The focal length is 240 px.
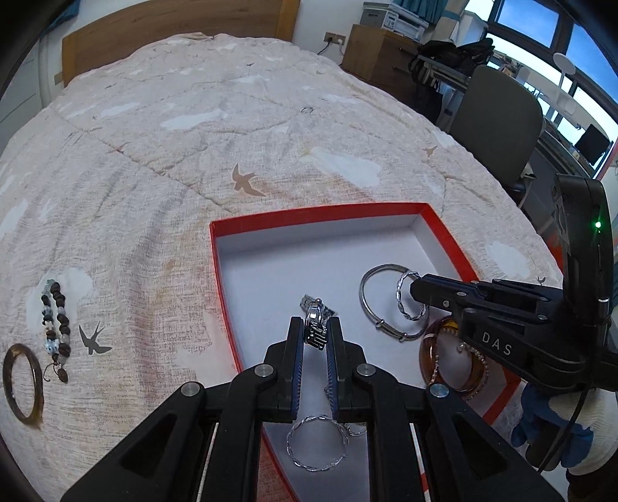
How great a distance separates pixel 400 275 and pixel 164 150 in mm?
320

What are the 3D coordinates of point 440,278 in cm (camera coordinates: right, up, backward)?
(10.1, -1.2, -17.3)

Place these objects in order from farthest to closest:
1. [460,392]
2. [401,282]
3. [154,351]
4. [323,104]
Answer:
[323,104] > [401,282] > [460,392] > [154,351]

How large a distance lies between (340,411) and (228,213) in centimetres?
18.1

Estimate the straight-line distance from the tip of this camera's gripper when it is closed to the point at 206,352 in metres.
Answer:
0.071

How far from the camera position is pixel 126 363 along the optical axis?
0.111 m

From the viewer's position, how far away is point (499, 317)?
3.87 inches

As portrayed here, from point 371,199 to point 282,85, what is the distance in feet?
1.562

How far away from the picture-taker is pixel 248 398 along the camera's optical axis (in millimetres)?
64

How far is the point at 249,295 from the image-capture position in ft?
0.531

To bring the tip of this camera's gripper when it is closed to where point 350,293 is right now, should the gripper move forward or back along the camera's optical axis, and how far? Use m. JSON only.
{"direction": "forward", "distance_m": 0.052}

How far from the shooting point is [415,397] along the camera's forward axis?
0.066 meters

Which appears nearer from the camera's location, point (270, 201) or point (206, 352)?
point (206, 352)

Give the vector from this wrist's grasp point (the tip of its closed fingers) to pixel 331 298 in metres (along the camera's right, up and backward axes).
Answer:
(0.013, 0.009, -0.046)

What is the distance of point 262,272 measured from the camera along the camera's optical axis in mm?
174

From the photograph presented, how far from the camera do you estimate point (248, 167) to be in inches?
9.33

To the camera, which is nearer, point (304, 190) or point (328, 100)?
point (304, 190)

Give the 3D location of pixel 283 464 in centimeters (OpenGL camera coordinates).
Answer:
(-1.8, -12.1, -10.5)

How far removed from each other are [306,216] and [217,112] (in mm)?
320

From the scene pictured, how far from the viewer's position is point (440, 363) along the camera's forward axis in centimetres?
16.6

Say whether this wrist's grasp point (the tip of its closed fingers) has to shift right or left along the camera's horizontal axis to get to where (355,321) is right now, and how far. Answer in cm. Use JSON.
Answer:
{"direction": "right", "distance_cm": 3.1}

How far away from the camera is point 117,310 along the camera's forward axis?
126mm

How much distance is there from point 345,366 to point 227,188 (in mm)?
198

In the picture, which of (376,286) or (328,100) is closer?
(376,286)

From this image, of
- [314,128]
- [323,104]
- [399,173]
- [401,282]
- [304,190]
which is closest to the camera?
[401,282]

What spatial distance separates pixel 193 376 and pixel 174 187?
182mm

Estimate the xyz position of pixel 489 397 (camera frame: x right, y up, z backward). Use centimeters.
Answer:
(16.0, -12.2, -14.7)
